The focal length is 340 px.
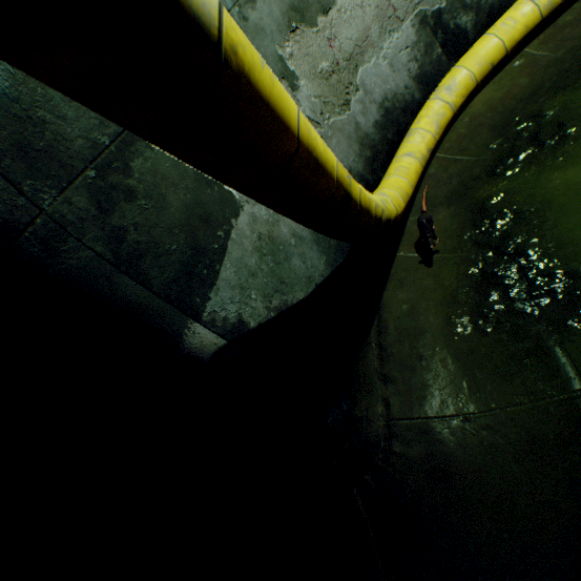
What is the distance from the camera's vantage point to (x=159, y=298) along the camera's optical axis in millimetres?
1856

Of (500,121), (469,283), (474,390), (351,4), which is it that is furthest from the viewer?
(500,121)

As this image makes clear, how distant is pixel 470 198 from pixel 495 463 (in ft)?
9.44

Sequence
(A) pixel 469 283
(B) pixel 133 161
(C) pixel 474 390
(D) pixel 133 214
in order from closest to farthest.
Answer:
(D) pixel 133 214
(B) pixel 133 161
(C) pixel 474 390
(A) pixel 469 283

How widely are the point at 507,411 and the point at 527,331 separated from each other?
687 millimetres

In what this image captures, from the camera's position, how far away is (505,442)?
242 centimetres

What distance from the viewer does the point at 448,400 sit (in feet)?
9.13

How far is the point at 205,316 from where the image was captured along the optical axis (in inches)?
81.5

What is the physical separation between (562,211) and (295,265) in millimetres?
2576

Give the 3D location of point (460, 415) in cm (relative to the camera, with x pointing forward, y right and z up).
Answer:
(267, 133, -98)

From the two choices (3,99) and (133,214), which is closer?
(3,99)

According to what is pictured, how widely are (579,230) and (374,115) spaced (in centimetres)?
264

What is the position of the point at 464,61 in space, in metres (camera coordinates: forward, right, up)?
(4.43, 2.20, 2.90)

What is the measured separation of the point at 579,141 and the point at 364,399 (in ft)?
11.4

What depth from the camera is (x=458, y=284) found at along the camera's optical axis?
3.45 m

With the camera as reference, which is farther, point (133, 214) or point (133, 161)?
point (133, 161)

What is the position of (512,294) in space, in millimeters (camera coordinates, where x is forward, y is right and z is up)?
(3049, 1945, -41)

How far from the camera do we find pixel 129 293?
1.73 m

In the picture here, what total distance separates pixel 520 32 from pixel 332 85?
241 cm

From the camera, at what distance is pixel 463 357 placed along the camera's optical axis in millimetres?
2967

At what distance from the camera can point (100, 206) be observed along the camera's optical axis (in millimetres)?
1783

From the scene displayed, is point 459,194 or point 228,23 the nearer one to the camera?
point 228,23

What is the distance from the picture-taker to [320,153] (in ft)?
4.91
